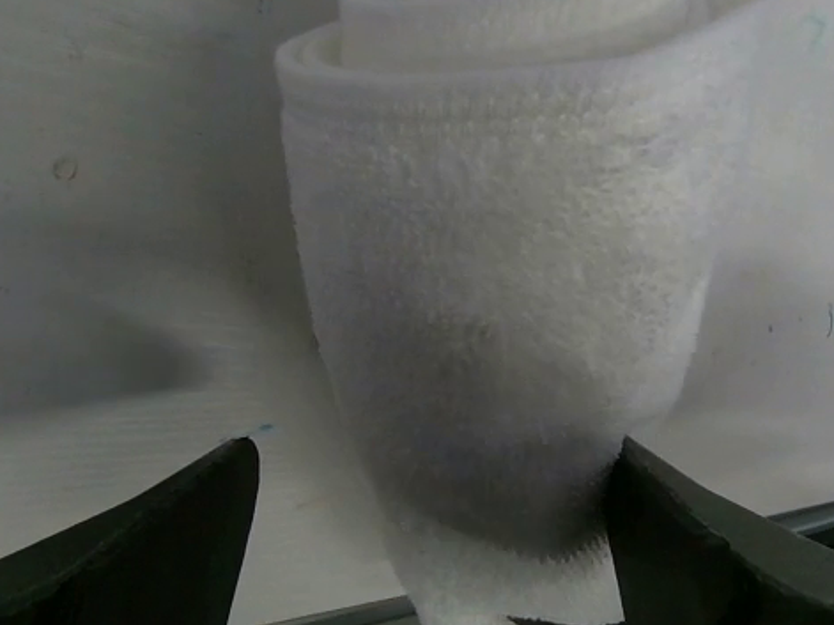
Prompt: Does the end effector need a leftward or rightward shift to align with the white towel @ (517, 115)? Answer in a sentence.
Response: The lateral correction needed for the white towel is to the right.

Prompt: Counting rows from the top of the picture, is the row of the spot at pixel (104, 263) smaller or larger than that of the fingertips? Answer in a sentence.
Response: The row number is smaller for the spot at pixel (104, 263).

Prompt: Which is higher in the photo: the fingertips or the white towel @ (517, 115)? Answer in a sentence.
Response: The white towel @ (517, 115) is higher in the photo.

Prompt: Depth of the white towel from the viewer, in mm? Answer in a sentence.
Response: From the look of it, the white towel is 88 mm from the camera.

